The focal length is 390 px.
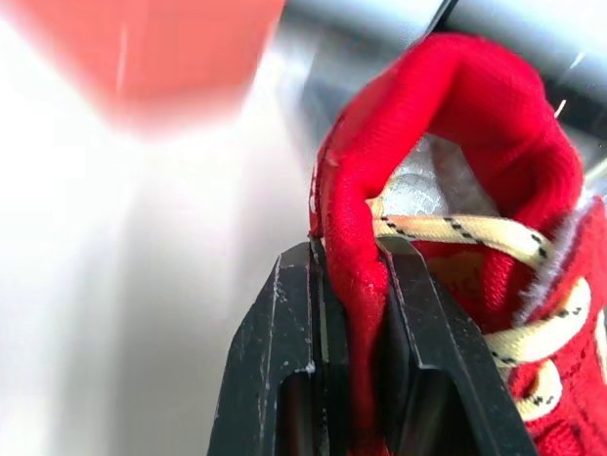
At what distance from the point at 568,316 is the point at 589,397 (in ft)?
0.089

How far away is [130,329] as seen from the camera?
0.519 feet

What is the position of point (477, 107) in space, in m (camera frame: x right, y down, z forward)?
(0.035, -0.024, 0.075)

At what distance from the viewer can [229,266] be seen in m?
0.199

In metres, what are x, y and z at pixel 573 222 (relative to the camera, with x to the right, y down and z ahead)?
(0.050, -0.001, 0.069)

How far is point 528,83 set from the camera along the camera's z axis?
0.235 ft

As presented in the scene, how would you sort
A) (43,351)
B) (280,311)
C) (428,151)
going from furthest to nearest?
(43,351), (428,151), (280,311)

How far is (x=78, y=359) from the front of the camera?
14.4 centimetres

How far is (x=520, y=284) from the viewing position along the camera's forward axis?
0.071m

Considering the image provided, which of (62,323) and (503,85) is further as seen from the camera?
(62,323)

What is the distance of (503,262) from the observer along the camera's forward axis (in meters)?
0.072

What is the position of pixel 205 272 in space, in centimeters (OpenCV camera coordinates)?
(-4.9, 2.2, 19.2)

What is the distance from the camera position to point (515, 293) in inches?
2.80

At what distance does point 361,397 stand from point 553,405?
0.038 m

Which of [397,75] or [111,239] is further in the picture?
[111,239]

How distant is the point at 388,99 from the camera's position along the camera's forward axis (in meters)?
0.071

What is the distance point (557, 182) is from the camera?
73 millimetres

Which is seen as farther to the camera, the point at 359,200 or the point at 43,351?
the point at 43,351

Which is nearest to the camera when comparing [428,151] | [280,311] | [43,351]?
[280,311]

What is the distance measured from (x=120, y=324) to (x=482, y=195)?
0.474 feet

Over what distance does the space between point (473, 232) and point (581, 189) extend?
23 mm

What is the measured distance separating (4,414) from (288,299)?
0.406ft
